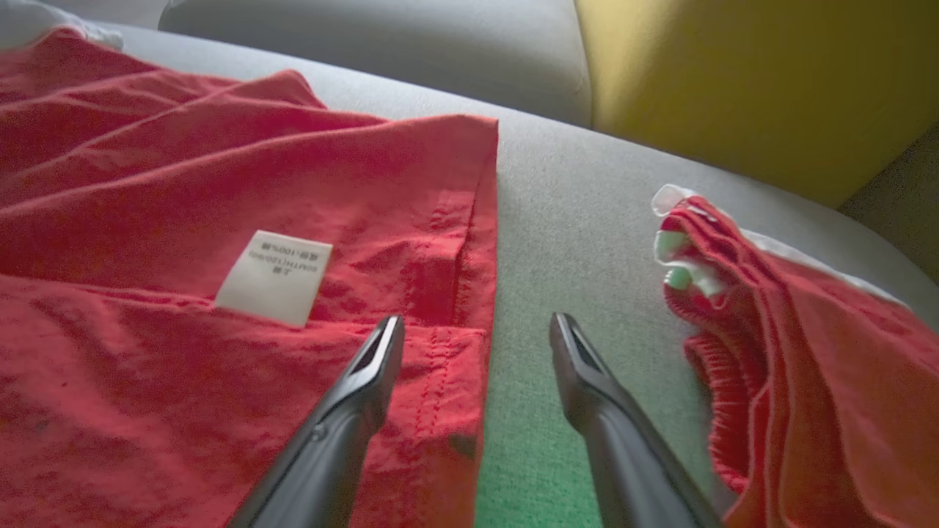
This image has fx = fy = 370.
Once the photo is flipped top to bottom, which side of the frame holds the red cloth at (161, 160), left or right? Answer in JSON.
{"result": "left"}

Suppose you trimmed away the left half of the picture. Would most of the red cloth at (161, 160) remain? Answer in JSON.
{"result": "no"}

